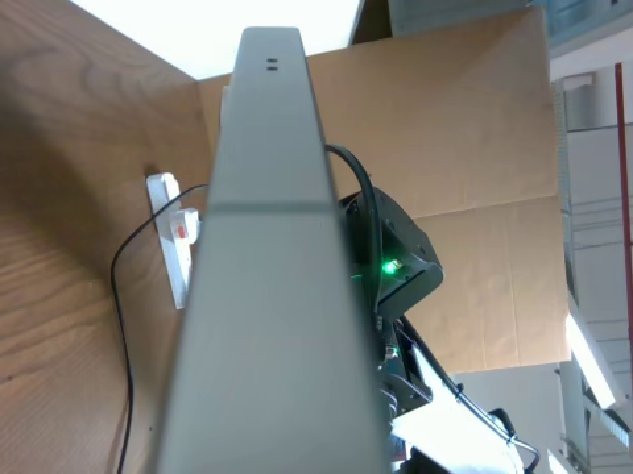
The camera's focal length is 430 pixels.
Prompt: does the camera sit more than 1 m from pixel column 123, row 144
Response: No.

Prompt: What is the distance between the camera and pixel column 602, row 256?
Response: About 3.081 m.

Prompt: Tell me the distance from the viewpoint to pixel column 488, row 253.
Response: About 1.054 m.

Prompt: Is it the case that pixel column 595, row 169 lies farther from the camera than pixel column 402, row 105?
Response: Yes.

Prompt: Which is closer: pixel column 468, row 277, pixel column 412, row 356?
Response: Pixel column 412, row 356.

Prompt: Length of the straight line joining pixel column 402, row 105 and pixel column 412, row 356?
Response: About 0.783 m.

